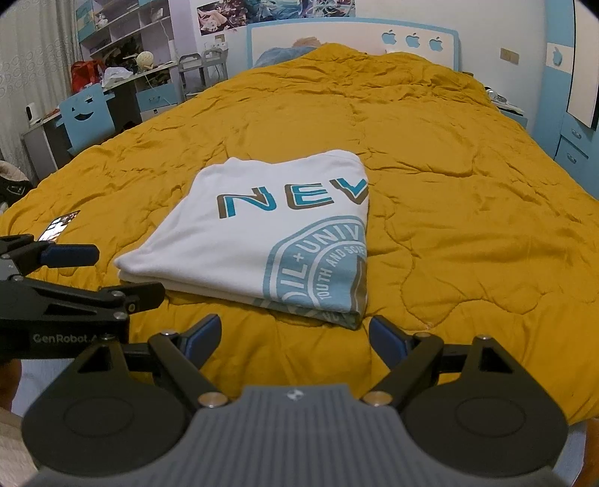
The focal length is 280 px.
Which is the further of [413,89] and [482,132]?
[413,89]

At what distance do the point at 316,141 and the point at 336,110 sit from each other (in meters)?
0.320

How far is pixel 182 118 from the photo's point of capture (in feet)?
2.876

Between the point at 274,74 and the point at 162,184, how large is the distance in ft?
3.953

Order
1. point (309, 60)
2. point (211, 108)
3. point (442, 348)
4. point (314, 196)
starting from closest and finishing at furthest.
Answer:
1. point (442, 348)
2. point (314, 196)
3. point (211, 108)
4. point (309, 60)

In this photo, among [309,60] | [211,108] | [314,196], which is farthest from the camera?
[309,60]

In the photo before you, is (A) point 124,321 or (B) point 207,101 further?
(B) point 207,101

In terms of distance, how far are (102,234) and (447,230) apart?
50.3 centimetres

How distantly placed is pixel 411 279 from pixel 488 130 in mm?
782

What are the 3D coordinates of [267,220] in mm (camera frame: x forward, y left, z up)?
(306, 32, 33)

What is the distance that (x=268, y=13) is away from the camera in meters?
1.638

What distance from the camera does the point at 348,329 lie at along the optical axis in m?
0.214

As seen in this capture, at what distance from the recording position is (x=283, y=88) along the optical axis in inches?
47.31

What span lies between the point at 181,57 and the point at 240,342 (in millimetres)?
2280

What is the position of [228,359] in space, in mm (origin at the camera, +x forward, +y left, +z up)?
(204, 53, -86)

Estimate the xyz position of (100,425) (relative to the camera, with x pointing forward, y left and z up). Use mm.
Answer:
(38, 40, -36)

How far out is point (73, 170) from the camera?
597 mm

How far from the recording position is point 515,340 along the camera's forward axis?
18.6 centimetres

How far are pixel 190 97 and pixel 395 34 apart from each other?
1.637 meters

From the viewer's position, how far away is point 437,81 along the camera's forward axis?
1.229m

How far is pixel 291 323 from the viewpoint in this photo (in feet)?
0.730

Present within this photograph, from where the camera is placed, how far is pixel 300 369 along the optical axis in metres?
0.195

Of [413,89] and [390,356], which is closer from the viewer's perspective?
[390,356]
